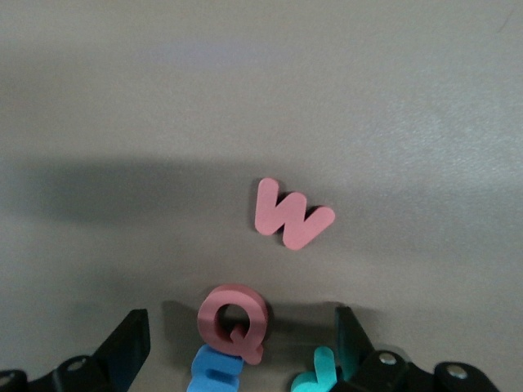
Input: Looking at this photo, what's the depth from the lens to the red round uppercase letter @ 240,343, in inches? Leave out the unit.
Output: 5.8
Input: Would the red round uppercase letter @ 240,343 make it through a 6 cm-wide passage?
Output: Yes.
